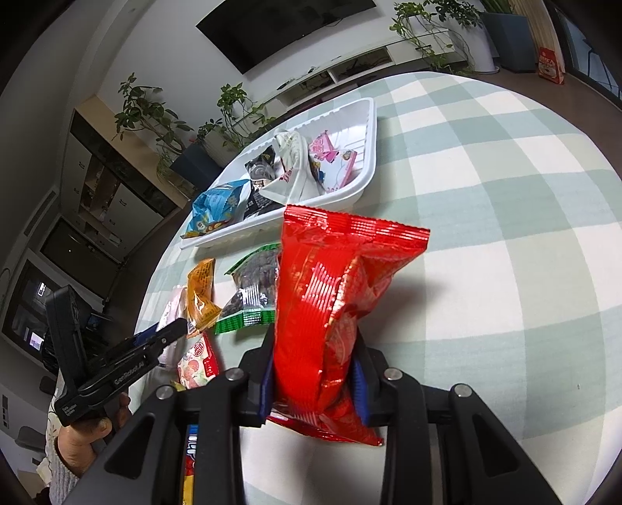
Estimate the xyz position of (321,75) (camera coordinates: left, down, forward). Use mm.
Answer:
(-76, -1639, 1516)

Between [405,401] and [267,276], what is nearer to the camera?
[405,401]

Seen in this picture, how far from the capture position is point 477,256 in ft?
0.369

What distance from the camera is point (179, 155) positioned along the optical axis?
6.946ft

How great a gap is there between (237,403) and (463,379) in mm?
98

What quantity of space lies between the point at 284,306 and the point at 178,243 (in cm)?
42.5

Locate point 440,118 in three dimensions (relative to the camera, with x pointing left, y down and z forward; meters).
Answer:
(-0.141, -0.166, 0.195)

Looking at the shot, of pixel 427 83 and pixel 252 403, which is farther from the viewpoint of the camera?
pixel 427 83

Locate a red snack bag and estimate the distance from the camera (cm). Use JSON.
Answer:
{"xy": [330, 288], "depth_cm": 7.9}

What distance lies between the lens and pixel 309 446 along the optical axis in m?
0.106

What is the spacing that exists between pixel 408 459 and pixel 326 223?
0.096 meters

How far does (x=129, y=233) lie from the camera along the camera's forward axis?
3.304m

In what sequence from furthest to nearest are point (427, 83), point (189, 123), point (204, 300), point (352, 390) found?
1. point (189, 123)
2. point (427, 83)
3. point (204, 300)
4. point (352, 390)

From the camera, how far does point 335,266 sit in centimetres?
8.2

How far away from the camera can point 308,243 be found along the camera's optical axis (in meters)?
0.093

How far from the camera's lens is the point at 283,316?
0.087 m

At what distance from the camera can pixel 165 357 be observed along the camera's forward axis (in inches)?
8.28

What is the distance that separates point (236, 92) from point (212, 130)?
0.438 m
